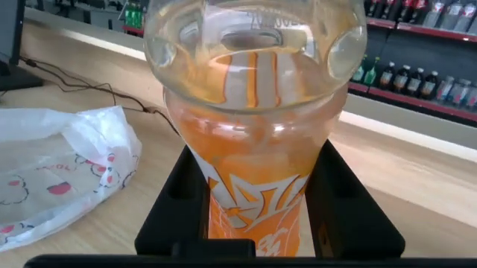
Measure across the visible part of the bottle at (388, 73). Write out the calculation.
Physical size ≈ 18.0 cm
Endpoints: (384, 89), (391, 62)
Size in the image = √((391 − 384)² + (89 − 62)²) = 28 px
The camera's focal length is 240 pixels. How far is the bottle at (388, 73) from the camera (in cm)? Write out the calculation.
Distance = focal length × physical size / size in the image = 240 × 18.0 / 28 = 154.3 cm
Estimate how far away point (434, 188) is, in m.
0.452
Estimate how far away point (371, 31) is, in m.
1.609
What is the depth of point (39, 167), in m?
0.409
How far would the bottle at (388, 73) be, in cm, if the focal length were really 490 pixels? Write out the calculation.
Distance = focal length × physical size / size in the image = 490 × 18.0 / 28 = 315.0 cm
